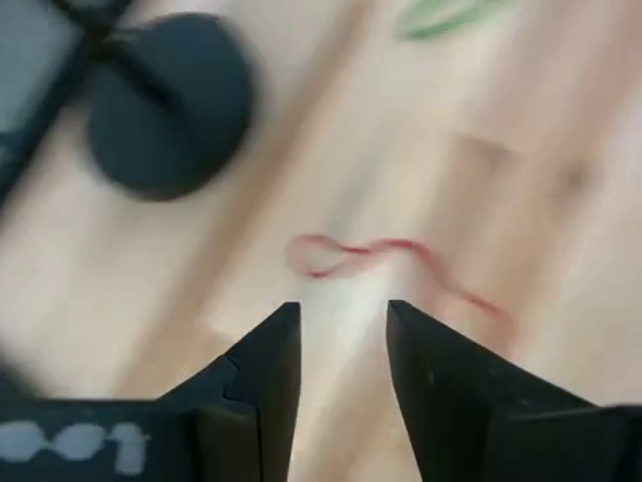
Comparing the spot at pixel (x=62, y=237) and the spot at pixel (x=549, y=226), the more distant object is the spot at pixel (x=62, y=237).
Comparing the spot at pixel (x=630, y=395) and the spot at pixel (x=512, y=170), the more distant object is the spot at pixel (x=512, y=170).
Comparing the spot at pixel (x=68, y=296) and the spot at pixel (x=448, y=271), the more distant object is the spot at pixel (x=68, y=296).
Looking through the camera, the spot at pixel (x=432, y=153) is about two hundred eighty-two millimetres away.
